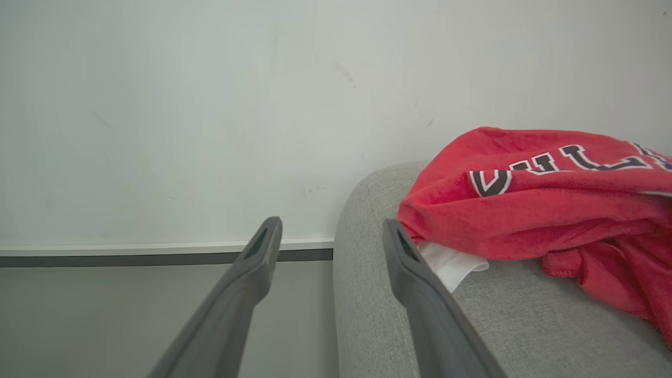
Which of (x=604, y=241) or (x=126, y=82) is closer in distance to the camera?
(x=604, y=241)

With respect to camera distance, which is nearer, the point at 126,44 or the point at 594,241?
the point at 594,241

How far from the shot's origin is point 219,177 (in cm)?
51.2

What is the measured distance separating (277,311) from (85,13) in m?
0.597

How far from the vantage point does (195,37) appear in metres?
0.374

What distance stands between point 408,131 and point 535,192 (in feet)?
1.209

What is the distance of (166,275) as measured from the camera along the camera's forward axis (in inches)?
24.25

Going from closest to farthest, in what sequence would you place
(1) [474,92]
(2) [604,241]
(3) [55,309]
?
(2) [604,241]
(1) [474,92]
(3) [55,309]

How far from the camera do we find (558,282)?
0.170 metres

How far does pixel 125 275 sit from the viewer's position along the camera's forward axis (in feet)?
1.998

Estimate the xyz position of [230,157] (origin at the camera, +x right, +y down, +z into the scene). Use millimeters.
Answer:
(-201, -100, 489)

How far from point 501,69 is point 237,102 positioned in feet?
1.499

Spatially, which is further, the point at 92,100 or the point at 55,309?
the point at 55,309

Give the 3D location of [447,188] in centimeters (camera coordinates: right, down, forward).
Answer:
(8.0, -1.5, 18.1)

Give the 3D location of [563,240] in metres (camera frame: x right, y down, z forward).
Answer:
(0.139, 0.019, 0.148)

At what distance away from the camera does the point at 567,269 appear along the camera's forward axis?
0.161 m

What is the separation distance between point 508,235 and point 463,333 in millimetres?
121

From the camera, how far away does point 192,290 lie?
23.04 inches

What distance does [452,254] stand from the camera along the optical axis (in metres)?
0.185

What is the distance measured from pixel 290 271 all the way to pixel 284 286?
0.046 meters

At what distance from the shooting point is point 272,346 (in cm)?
49.1

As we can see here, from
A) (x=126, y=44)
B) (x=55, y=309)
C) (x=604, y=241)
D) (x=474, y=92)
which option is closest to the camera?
(x=604, y=241)

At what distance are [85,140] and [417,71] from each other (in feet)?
1.982
